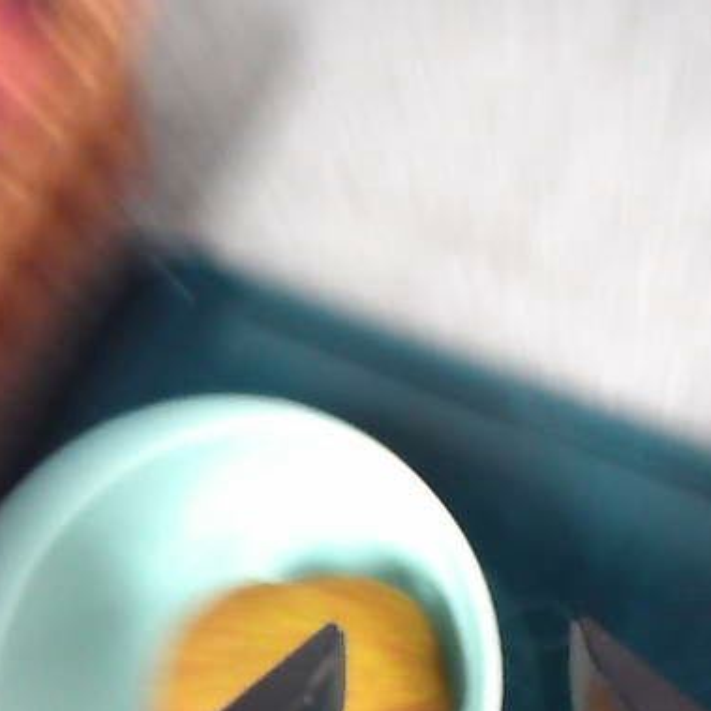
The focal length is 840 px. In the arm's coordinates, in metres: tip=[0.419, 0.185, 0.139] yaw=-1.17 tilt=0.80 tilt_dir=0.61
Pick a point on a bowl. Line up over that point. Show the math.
Bowl: at (66, 544)
Spot straight below the gripper: (505, 693)
Gap right in the picture ≈ -0.102 m
Gap up in the picture ≈ 0.033 m
Picture right, in the arm's axes = (cos(yaw), sin(yaw)) = (cos(-1.17), sin(-1.17)) = (0.390, -0.921)
Picture up, in the arm's axes = (-sin(yaw), cos(yaw)) = (0.921, 0.390)
Move = gap right · picture right + gap up · picture up = -0.102 · (0.390, -0.921) + 0.033 · (0.921, 0.390) = (-0.009, 0.107) m
Target = tip + move = (0.419, 0.185) + (-0.009, 0.107) = (0.410, 0.292) m
Length of the move = √((-0.009)² + 0.107²) = 0.107 m
Lined up already (within 0.02 m)? 0.107 ≥ 0.02, so no
